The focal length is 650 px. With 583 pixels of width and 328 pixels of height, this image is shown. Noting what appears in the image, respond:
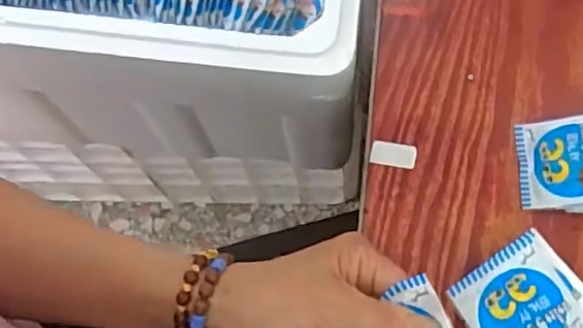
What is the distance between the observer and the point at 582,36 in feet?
1.55

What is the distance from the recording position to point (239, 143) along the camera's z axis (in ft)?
2.10

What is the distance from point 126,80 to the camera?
525mm

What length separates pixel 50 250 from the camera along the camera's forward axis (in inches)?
15.18

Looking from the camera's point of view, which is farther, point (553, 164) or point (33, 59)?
point (33, 59)

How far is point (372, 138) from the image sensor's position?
46.8 cm

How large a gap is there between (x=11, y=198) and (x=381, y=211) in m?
0.23

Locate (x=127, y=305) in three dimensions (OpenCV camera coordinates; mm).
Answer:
(-89, 78, 381)

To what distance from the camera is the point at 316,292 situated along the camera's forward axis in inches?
14.13

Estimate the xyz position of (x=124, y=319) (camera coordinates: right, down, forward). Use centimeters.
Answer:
(-9.3, 8.8, 39.1)

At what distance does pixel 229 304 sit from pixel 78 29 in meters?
0.25

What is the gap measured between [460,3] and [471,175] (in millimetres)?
146

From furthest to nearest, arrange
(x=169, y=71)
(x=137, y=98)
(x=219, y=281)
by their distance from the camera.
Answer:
(x=137, y=98), (x=169, y=71), (x=219, y=281)

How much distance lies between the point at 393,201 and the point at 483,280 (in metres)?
0.09

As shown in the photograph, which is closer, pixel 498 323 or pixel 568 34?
pixel 498 323

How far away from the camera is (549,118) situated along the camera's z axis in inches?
17.99

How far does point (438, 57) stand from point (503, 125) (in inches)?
2.86

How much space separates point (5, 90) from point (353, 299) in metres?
0.37

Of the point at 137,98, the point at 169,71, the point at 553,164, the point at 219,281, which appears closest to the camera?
the point at 219,281

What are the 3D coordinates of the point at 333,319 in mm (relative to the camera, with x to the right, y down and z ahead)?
(23, 84, 355)

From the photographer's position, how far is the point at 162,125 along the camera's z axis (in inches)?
24.19

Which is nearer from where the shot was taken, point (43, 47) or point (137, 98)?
point (43, 47)

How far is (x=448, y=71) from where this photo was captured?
481 mm
